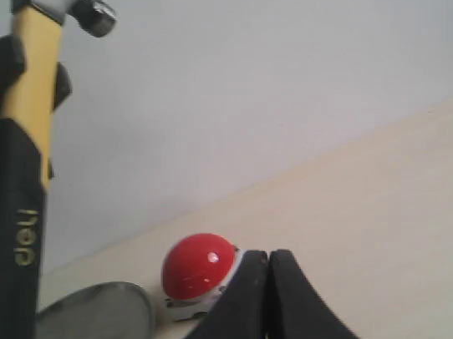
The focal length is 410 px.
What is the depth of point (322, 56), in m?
0.588
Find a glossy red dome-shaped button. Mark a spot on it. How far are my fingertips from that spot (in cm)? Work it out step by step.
Where the fingertips would meet: at (264, 275), depth ≈ 12.0 cm
Glossy red dome-shaped button: at (199, 261), depth ≈ 45.7 cm
Ahead = object depth - fingertip depth = 45.7 - 12.0 = 33.7 cm
Right of the fingertips ≈ -7.4 cm
Down from the fingertips ≈ 7.4 cm
Distance = √(ahead² + right² + down²) = √(33.7² + (-7.4)² + 7.4²) = 35.3 cm
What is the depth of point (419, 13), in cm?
58.4
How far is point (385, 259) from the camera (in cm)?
43.4
